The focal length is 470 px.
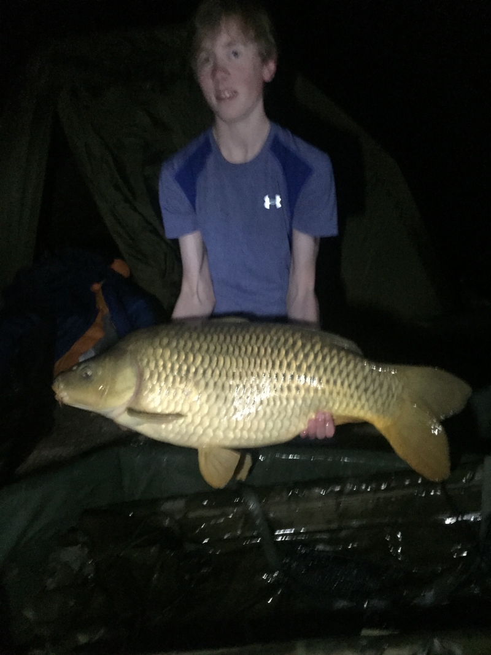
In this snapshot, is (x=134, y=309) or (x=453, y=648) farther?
(x=134, y=309)

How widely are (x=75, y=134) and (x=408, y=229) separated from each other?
3.96 ft

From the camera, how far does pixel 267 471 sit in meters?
1.22

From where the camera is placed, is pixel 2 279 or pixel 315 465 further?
pixel 2 279

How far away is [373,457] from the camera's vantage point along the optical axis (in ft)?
3.96

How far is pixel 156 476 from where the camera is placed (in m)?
1.23

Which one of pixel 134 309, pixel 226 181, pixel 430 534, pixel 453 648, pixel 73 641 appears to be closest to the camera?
pixel 453 648

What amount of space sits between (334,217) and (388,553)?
0.88 meters

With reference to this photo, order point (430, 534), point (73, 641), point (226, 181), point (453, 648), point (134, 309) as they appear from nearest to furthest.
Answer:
point (453, 648)
point (73, 641)
point (430, 534)
point (226, 181)
point (134, 309)

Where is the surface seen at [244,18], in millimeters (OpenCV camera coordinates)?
(-2, -779, 1191)

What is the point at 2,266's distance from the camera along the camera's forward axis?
1.75 meters

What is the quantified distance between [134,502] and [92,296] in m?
0.84

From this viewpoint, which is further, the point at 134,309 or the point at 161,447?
the point at 134,309

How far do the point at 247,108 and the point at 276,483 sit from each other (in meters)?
0.99

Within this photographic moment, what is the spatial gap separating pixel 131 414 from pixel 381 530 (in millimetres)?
685

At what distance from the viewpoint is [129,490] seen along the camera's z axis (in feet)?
4.11

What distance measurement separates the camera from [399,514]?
1.18 meters

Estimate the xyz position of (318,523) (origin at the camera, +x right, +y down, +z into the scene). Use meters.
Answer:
(0.18, 0.49, 1.19)

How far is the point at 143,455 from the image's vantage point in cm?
121

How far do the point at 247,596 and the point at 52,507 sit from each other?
1.61ft

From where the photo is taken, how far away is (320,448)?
1.21m

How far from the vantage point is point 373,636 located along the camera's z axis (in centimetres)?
79

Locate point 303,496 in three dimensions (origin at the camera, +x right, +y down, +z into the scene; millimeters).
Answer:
(147, 429, 1199)
